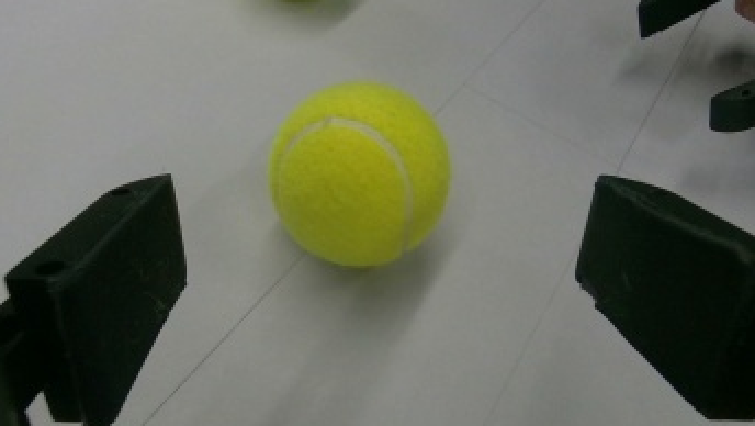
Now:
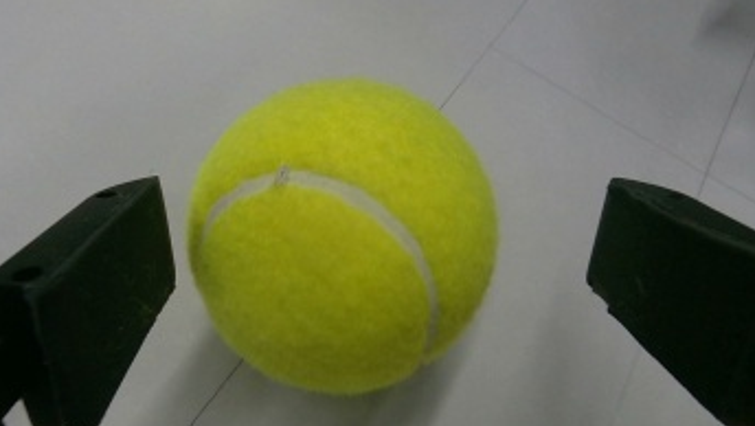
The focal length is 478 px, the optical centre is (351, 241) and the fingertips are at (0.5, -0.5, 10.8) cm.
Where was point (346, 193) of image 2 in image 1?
[361, 128]
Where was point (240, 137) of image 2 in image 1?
[301, 108]
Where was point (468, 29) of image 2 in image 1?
[448, 72]
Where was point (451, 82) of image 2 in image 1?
[434, 106]
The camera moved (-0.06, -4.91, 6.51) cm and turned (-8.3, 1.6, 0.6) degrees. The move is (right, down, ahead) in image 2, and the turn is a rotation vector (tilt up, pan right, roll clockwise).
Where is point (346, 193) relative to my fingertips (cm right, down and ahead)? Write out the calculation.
In image 1: (361, 128)
Lens distortion: small
Without the rotation = (361, 128) rotated by (8.3, -1.6, -0.6) degrees = (346, 52)
Disparity in y = 52 - 193 = -141 px
Pixels from centre = 52 - 241 = -189 px
Depth = (focal length * move down - pixels from centre * move ahead) / disparity = (478 * (-4.91) - (-189) * 6.51) / (-141) = (-2346.98 - (-1230.39)) / (-141) = -1116.59 / (-141) = 7.9 cm
Right of the camera = (x - centre x) * depth / focal length = (346 - 351) * 7.9 / 478 = -0.1 cm
Down from the camera = (y - centre y) * depth / focal length = (193 - 241) * 7.9 / 478 = -0.8 cm
From the fingertips = (right, down, depth) - fingertips = (-0.1, -0.8, 7.9) - (0.5, -0.5, 10.8) = (-0.6, -0.3, -2.9) cm
Between the fingers? maybe
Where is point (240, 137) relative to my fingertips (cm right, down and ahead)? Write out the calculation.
In image 1: (301, 108)
Lens distortion: small
Without the rotation = (301, 108) rotated by (8.3, -1.6, -0.6) degrees = (283, 30)
Disparity in y = 30 - 137 = -107 px
Pixels from centre = 30 - 241 = -211 px
Depth = (focal length * move down - pixels from centre * move ahead) / disparity = (478 * (-4.91) - (-211) * 6.51) / (-107) = (-2346.98 - (-1373.61)) / (-107) = -973.37 / (-107) = 9.1 cm
Right of the camera = (x - centre x) * depth / focal length = (240 - 351) * 9.1 / 478 = -2.1 cm
Down from the camera = (y - centre y) * depth / focal length = (137 - 241) * 9.1 / 478 = -2.0 cm
From the fingertips = (right, down, depth) - fingertips = (-2.1, -2.0, 9.1) - (0.5, -0.5, 10.8) = (-2.6, -1.5, -1.7) cm
Between the fingers? no
